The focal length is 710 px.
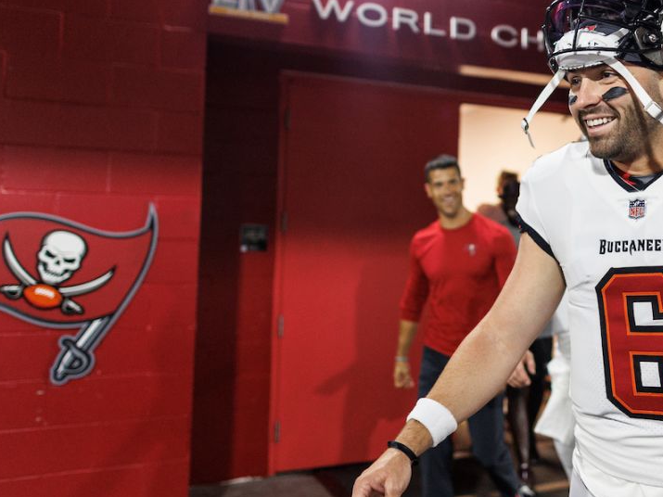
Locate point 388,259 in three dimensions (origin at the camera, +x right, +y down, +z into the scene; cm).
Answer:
(35, 6, 437)

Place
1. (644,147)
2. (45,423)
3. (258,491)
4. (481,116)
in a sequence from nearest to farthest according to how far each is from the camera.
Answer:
(644,147)
(45,423)
(258,491)
(481,116)

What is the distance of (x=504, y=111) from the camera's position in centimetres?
535

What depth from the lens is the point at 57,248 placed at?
3.12m

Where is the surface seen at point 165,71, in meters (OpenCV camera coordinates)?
(-0.73, -0.79, 3.24)

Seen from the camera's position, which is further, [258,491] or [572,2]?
[258,491]

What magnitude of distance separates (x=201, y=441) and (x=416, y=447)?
3023 millimetres

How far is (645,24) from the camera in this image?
1.22 m

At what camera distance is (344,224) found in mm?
4288

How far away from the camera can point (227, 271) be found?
4.08 m

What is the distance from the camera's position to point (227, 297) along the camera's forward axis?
409cm

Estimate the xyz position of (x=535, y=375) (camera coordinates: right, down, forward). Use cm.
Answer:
(120, 75, 412)

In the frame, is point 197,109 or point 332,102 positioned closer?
point 197,109

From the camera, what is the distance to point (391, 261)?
14.4 ft

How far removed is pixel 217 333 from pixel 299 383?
0.56 m

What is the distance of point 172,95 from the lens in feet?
10.7

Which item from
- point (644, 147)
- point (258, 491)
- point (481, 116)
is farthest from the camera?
point (481, 116)

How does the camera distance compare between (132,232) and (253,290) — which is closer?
(132,232)

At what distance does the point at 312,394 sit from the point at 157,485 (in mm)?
1194

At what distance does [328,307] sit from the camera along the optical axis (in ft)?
14.0

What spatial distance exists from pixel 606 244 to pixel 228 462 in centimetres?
325

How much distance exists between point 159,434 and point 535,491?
2.06m

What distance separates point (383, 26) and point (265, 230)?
1.32 metres
